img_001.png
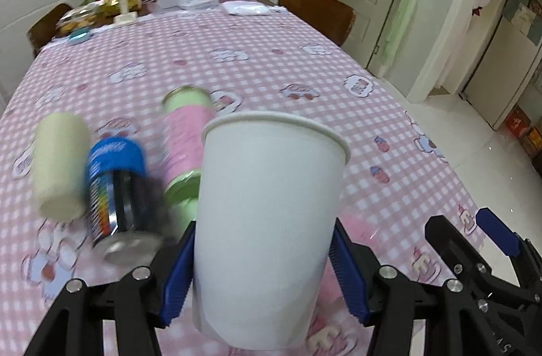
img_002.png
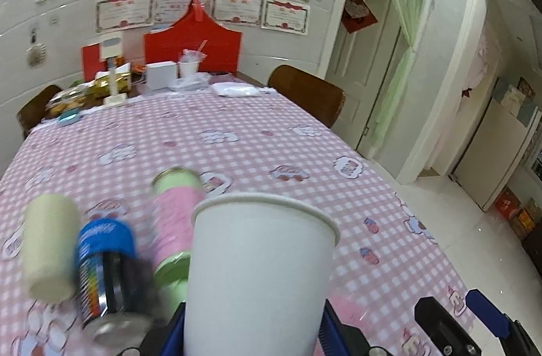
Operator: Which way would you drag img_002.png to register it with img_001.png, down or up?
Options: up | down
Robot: up
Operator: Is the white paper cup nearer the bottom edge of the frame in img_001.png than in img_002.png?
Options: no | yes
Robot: no
